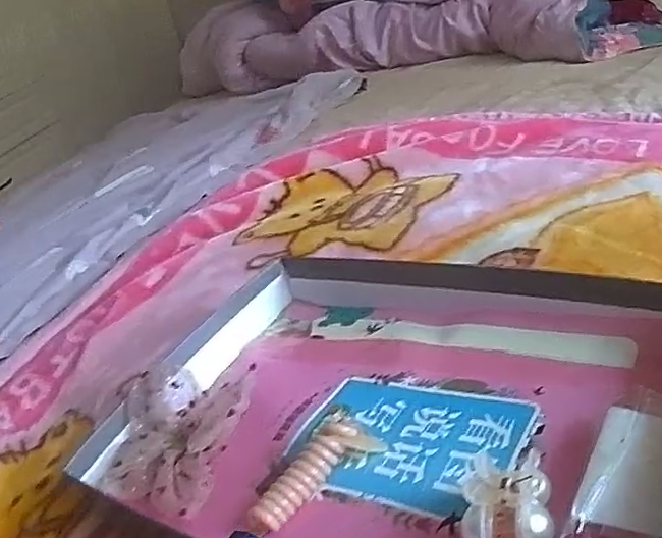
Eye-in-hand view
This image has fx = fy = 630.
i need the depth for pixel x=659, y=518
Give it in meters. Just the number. 0.207
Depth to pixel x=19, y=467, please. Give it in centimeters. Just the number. 40.7
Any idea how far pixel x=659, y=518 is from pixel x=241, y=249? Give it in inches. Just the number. 18.5
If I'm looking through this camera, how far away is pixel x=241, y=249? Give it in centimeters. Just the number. 60.7
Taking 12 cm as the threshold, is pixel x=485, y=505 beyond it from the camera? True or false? true
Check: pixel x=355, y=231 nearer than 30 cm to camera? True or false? false
